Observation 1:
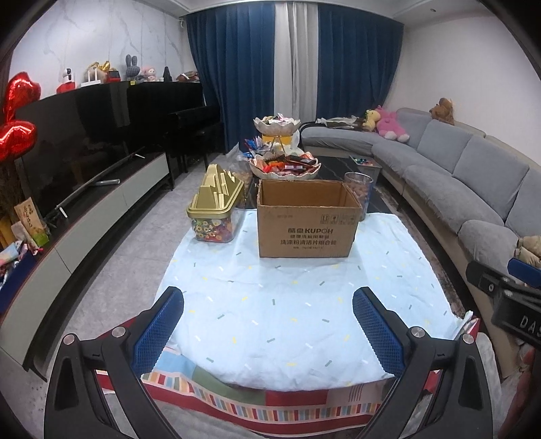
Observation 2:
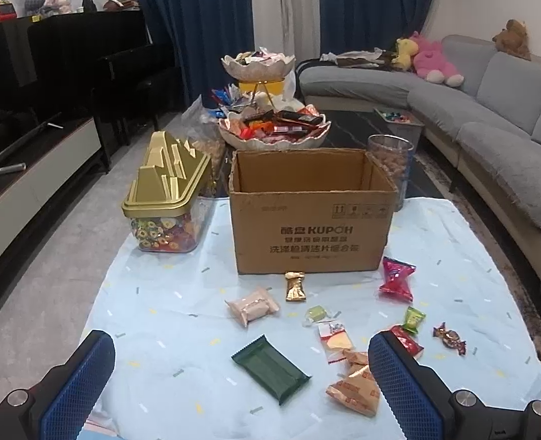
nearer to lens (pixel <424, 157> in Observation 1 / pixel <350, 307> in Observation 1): pixel <350, 307> in Observation 1
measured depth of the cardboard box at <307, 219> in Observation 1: 0.4 metres
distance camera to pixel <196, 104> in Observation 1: 2.4 metres
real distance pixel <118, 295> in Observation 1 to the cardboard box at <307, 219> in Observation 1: 1.1 metres
